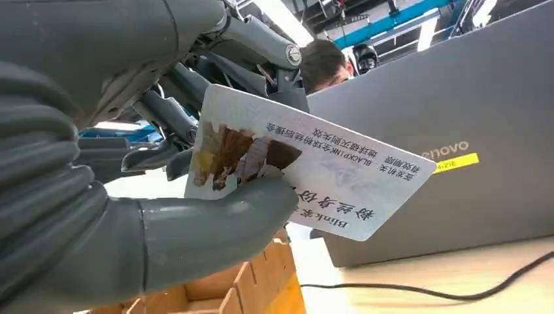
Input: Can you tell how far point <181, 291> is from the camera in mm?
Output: 289 millimeters
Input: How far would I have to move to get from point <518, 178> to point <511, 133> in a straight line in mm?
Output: 54 millimeters
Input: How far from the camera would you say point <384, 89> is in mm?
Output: 346 millimeters
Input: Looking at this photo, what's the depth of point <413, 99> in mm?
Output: 339 millimeters
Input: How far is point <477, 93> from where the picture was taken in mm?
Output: 319 millimeters
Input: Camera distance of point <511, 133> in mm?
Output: 315 millimeters
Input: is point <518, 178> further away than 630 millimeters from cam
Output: no
